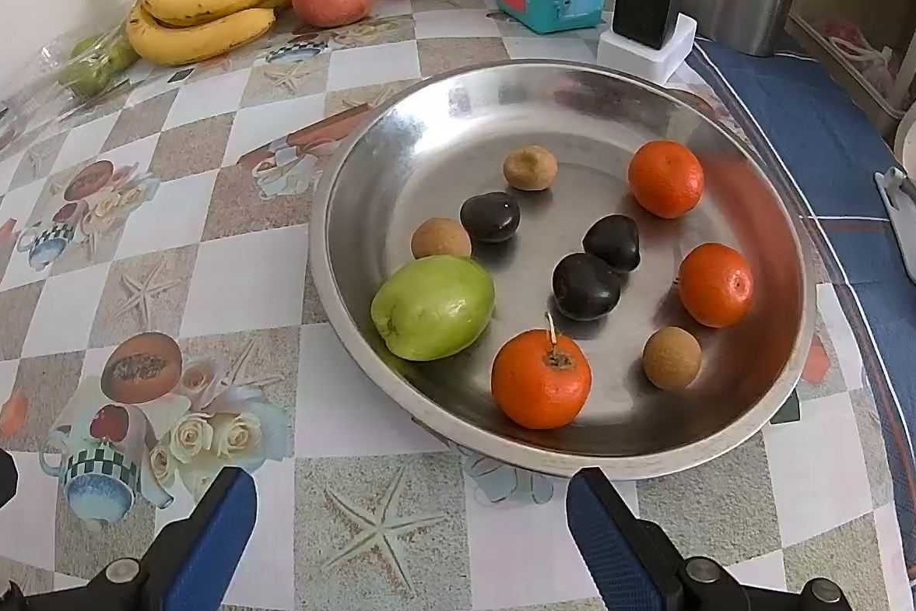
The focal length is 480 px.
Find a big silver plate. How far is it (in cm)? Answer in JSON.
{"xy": [438, 144], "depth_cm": 24.5}
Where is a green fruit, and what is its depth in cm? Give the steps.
Pixel: (433, 306)
Endpoints: (380, 334), (490, 278)
Apparent size = sqrt((490 - 380)**2 + (334 - 278)**2) = 123 px
Physical size ~ 4.7 cm
Depth = focal length * physical size / apparent size = 480 * 4.7 / 123 = 18.3 cm
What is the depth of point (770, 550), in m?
0.140
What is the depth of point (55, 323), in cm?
23.8
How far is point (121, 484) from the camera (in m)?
0.186
